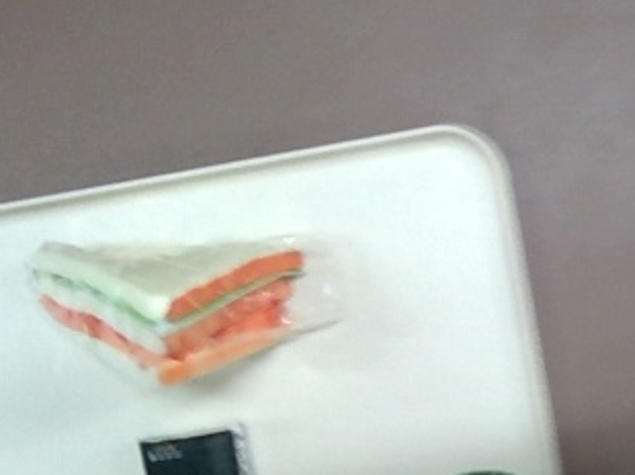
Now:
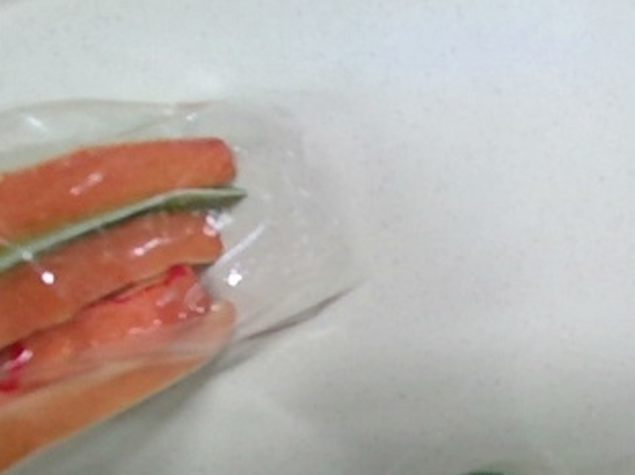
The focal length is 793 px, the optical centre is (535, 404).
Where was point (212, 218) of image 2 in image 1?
[291, 282]
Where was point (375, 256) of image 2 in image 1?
[355, 307]
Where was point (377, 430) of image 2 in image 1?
[345, 380]
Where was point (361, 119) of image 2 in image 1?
[358, 250]
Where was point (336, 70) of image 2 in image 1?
[351, 229]
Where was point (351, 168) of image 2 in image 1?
[351, 269]
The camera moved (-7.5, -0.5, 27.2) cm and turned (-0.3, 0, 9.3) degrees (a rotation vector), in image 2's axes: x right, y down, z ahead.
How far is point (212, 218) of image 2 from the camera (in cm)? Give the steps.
Match in image 1: (291, 282)
Lens distortion: small
With the camera's turn undone = (291, 282) rotated by (0.3, 0, -9.3) degrees = (274, 319)
Disparity in y = 319 - 218 = 101 px
Pixels from centre = 319 - 404 = -85 px
Depth = (focal length * move down - pixels from centre * move ahead) / disparity = (793 * (-0.5) - (-85) * 27.2) / 101 = (-396.5 - (-2312)) / 101 = 1915.5 / 101 = 19.0 cm
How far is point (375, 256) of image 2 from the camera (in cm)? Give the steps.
Match in image 1: (355, 307)
Lens distortion: small
With the camera's turn undone = (355, 307) rotated by (0.3, 0, -9.3) degrees = (341, 333)
Disparity in y = 333 - 256 = 77 px
Pixels from centre = 333 - 404 = -71 px
Depth = (focal length * move down - pixels from centre * move ahead) / disparity = (793 * (-0.5) - (-71) * 27.2) / 77 = (-396.5 - (-1931.2)) / 77 = 1534.7 / 77 = 19.9 cm
